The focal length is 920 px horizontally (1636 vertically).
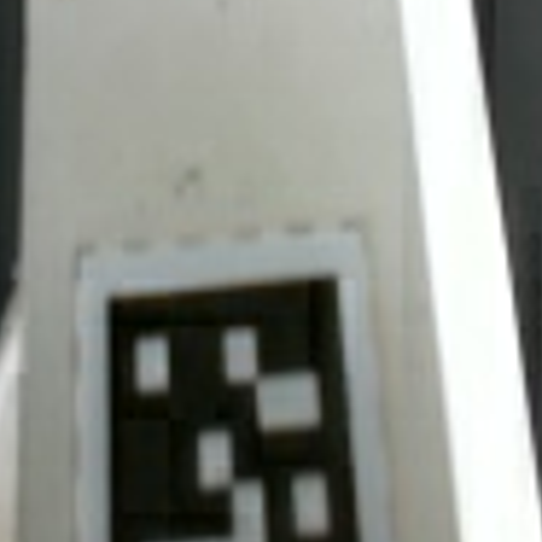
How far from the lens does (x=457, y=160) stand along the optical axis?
0.184 m

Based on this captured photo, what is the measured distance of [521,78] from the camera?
8.55 inches

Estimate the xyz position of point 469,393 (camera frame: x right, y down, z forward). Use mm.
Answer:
(40, 14, 192)

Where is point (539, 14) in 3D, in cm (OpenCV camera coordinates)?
(6.1, -3.3, 21.6)

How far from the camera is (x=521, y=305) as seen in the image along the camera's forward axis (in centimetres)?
22.4

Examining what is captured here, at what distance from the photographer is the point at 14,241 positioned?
20.1 cm

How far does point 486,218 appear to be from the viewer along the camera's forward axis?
0.614 feet

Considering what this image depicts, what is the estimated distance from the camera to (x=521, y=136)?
21.9 centimetres

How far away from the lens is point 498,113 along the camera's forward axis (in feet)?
0.714

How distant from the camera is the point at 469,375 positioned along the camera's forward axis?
192mm

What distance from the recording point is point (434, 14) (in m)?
0.180
